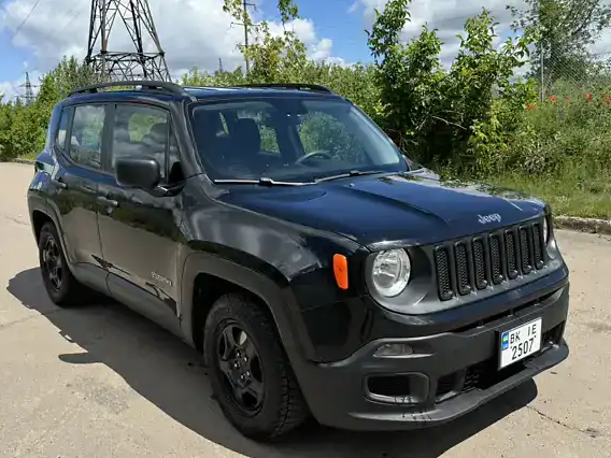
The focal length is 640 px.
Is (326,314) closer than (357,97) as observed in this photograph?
Yes

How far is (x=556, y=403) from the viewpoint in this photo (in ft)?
11.7

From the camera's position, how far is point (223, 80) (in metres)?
17.2

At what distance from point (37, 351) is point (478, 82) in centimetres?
757

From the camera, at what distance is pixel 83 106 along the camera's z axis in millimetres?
5057

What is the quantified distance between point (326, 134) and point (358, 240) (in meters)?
1.70

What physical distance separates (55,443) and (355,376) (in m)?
1.74

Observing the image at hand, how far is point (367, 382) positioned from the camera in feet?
9.00

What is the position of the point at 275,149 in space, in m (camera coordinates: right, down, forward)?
(-0.18, -0.48, 3.91)

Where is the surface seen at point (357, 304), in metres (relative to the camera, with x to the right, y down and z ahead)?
(0.22, 0.32, 2.70)

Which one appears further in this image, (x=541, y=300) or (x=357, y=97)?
(x=357, y=97)

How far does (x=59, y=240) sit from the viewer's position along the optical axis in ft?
17.6

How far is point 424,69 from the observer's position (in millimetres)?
10282

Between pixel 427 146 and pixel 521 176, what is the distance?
177 centimetres

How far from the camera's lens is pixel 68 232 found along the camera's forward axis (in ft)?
16.8

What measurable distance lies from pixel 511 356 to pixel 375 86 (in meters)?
8.40

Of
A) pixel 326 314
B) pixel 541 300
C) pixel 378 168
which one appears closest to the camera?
pixel 326 314

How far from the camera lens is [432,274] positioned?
279 centimetres

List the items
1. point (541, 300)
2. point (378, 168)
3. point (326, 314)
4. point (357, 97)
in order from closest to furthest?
point (326, 314) < point (541, 300) < point (378, 168) < point (357, 97)

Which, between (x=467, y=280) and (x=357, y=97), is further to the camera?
(x=357, y=97)

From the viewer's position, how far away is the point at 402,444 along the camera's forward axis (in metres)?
3.22

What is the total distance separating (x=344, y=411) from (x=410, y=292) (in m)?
0.59

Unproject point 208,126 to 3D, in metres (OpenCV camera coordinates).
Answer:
(-0.59, -0.62, 3.83)
